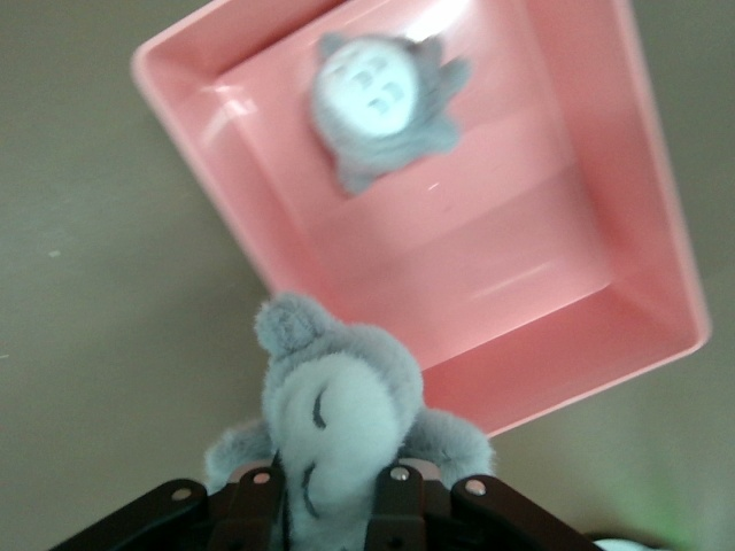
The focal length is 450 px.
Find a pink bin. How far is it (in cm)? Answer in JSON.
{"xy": [597, 344], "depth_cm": 34.1}
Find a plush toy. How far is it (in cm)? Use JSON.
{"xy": [340, 419], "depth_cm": 12.2}
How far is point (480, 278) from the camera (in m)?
0.382
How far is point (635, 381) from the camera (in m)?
0.427
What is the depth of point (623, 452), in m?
0.459
